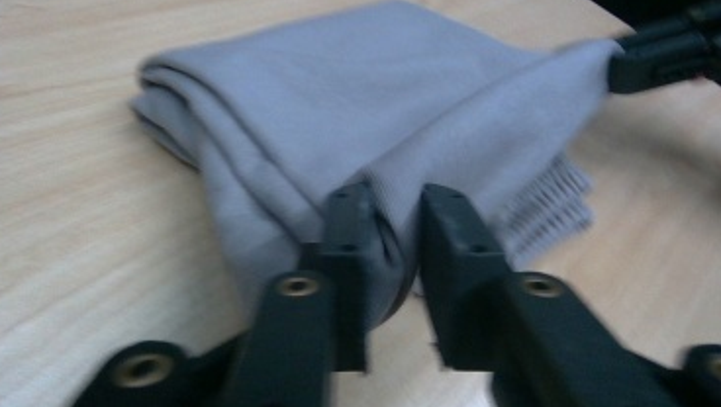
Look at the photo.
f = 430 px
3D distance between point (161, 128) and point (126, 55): 2.5in.
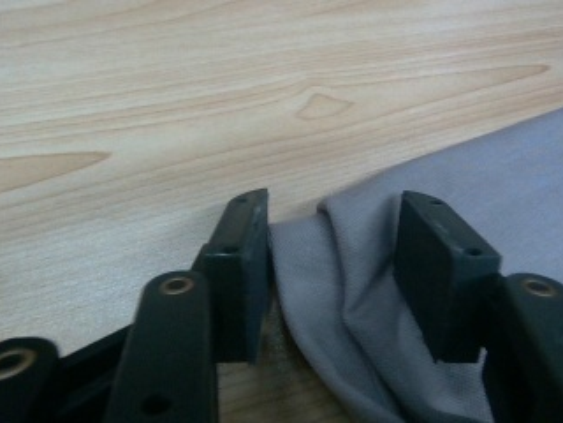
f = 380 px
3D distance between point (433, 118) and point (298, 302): 3.6in.
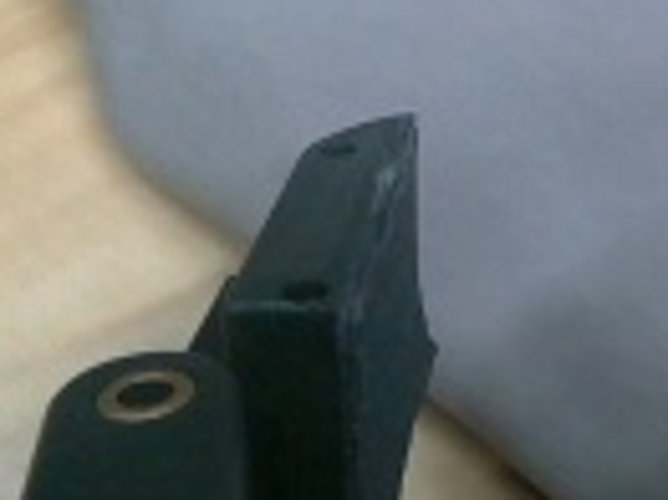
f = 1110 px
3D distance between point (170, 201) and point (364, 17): 1.5in.
